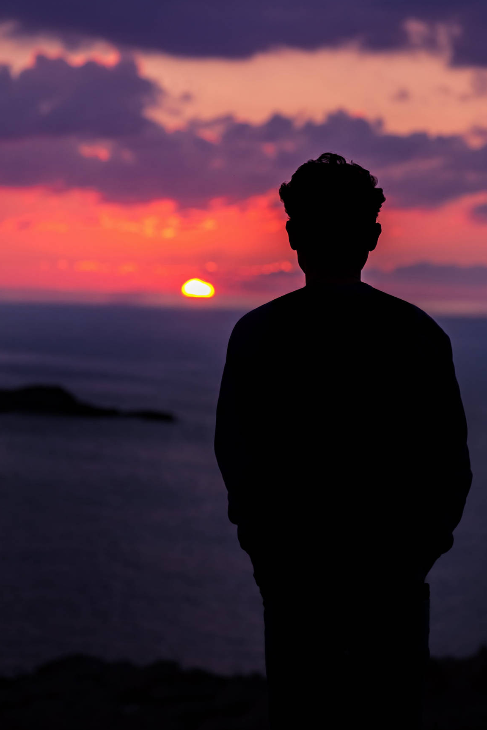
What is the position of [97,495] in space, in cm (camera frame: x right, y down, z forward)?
(-1296, 1164, 6533)

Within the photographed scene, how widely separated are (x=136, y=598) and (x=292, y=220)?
143 ft

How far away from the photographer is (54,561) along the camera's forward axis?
48493 mm

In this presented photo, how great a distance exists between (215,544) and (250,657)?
17902 mm

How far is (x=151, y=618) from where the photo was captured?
4083 cm

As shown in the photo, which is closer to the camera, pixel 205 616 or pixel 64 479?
pixel 205 616

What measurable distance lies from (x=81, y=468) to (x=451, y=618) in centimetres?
4030

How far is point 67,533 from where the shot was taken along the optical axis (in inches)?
2118

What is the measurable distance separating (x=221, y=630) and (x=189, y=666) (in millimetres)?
6348

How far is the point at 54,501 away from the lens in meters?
62.0

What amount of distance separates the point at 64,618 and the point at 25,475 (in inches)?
1255

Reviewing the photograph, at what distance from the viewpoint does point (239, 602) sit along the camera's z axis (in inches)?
1701

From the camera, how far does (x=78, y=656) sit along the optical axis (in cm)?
1533

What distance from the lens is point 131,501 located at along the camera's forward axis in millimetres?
62071

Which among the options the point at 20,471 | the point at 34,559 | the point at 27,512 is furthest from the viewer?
the point at 20,471

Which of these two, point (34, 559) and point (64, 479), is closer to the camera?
point (34, 559)

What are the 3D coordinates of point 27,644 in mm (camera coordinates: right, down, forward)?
(-9922, 12879, 33681)

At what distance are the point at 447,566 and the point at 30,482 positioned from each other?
3766 cm

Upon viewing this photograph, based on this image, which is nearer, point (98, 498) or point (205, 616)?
point (205, 616)

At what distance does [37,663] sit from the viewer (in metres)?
32.5

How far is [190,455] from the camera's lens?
243ft

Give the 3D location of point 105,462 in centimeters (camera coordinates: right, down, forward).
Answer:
(-1352, 961, 7218)

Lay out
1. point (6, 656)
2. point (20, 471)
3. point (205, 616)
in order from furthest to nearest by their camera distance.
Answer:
point (20, 471) → point (205, 616) → point (6, 656)
